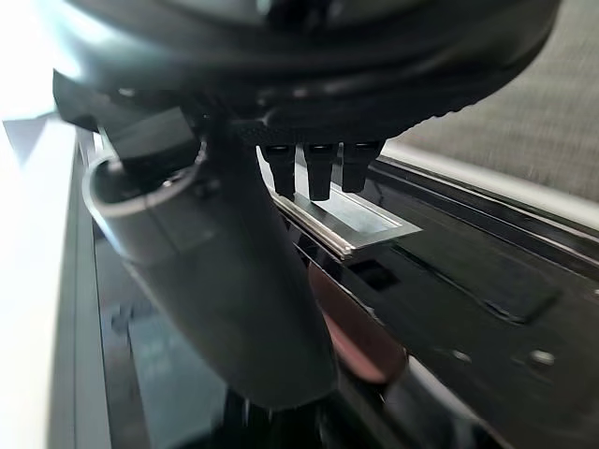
What distance is there between the point at (446, 74) and the point at (240, 374)?
a) 3.3 inches
b) 0.3 inches
c) 0.7 inches
d) 1.6 inches
a)
Distance from camera to the point at (446, 74): does it exceed 1 inch?
a) Yes
b) No
a)
Guess how far the point at (552, 274) is from the lens.
a) 8.0 inches
b) 17.0 inches
a)
How far is it from the point at (36, 425) over to the point at (545, 350)?
a) 4.9 inches
b) 1.4 inches
c) 2.7 inches
d) 9.2 inches
d)
